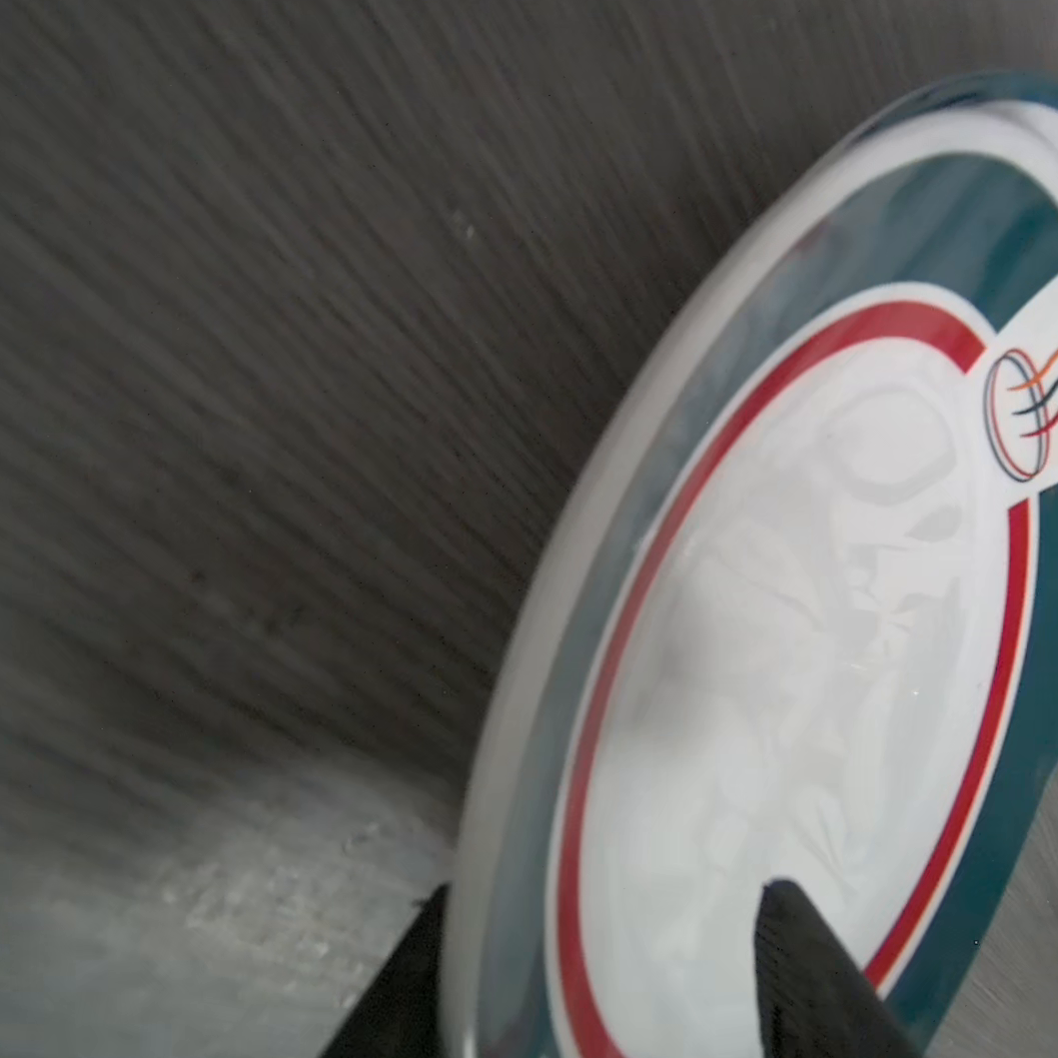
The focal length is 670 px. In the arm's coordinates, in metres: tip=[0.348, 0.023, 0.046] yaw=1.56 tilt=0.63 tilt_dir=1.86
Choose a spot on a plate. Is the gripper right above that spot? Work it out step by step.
Plate: pixel (823, 603)
Spot straight below the gripper: (571, 886)
Error right in the picture ~ 0.067 m
Error up in the picture ~ 0.026 m
Picture right, in the arm's axes = (cos(yaw), sin(yaw)) = (cos(1.56), sin(1.56)) = (0.011, 1.000)
Picture up, in the arm's axes = (-sin(yaw), cos(yaw)) = (-1.000, 0.011)
Move = error right * picture right + error up * picture up = 0.067 * (0.011, 1.000) + 0.026 * (-1.000, 0.011) = (-0.025, 0.067) m
Target = tip + move = (0.348, 0.023) + (-0.025, 0.067) = (0.323, 0.090) m
Distance to move = sqrt((-0.025)**2 + 0.067**2) = 0.072 m
Lined up (within 0.02 m)? 0.072 >= 0.02, so no
